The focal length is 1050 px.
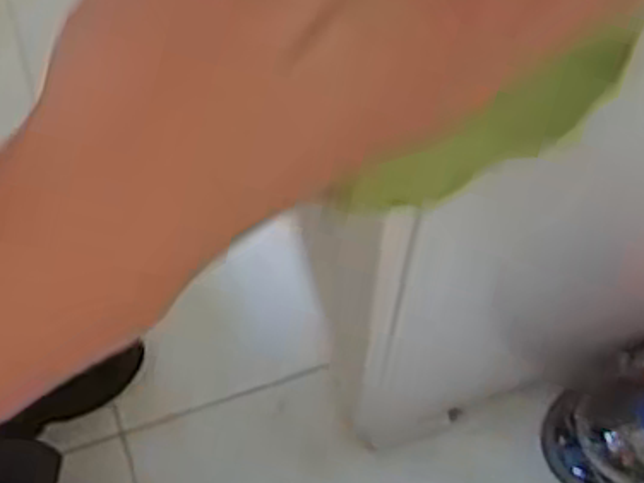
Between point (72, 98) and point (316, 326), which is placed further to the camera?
point (316, 326)

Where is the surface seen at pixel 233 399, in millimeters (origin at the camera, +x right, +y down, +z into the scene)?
(-105, 188, 1251)

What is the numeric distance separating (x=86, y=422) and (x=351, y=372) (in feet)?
1.03

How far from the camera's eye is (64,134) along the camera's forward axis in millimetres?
205

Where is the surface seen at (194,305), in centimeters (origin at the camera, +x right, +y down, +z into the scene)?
(-15.2, 7.6, 124.9)

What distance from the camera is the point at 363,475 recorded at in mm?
1242

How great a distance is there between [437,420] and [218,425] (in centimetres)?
25.9

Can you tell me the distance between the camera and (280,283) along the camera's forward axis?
1.24 metres

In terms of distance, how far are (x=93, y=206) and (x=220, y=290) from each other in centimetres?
104.4

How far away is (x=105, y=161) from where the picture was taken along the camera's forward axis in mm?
205

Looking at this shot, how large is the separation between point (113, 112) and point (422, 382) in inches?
41.94

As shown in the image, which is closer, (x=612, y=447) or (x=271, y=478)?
(x=612, y=447)

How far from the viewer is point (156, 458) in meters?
1.25

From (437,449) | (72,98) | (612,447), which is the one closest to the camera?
(72,98)

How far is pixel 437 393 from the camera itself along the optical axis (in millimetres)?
1235

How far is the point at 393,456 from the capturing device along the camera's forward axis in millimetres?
1236

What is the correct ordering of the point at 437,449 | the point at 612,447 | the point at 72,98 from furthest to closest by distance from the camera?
the point at 437,449, the point at 612,447, the point at 72,98

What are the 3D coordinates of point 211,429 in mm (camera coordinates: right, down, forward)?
(-131, 222, 1253)

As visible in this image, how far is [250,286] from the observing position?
1241 millimetres

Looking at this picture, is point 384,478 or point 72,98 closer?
point 72,98

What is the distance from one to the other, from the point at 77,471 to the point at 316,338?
0.31m

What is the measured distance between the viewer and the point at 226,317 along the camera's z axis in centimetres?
124.8

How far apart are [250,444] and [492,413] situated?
286mm
